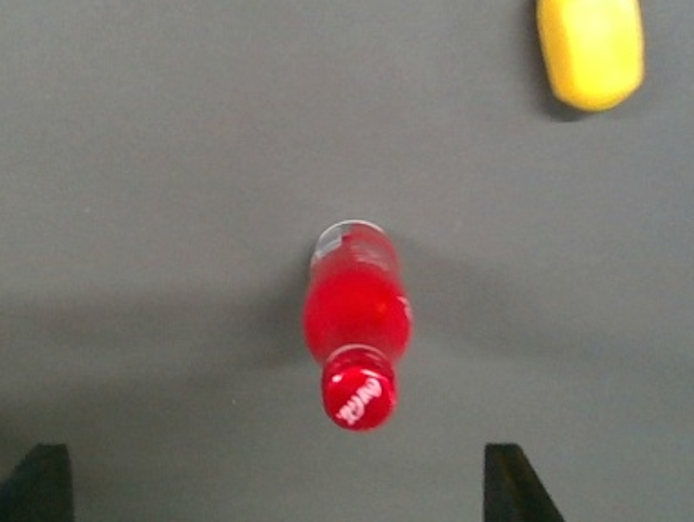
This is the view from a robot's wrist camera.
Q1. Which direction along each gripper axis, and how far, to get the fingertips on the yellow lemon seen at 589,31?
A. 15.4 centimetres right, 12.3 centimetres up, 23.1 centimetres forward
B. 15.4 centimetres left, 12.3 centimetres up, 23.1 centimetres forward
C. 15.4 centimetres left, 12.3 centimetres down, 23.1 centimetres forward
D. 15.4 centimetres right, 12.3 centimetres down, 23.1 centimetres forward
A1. A. 15.4 centimetres right, 12.3 centimetres up, 23.1 centimetres forward

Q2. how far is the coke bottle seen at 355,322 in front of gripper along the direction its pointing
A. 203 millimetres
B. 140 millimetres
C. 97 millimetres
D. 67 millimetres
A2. B. 140 millimetres

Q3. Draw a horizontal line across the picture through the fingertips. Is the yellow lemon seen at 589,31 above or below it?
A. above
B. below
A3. A. above

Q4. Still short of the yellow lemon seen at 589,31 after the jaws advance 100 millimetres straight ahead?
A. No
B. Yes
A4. B. Yes

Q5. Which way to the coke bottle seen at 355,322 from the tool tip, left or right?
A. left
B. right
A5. B. right

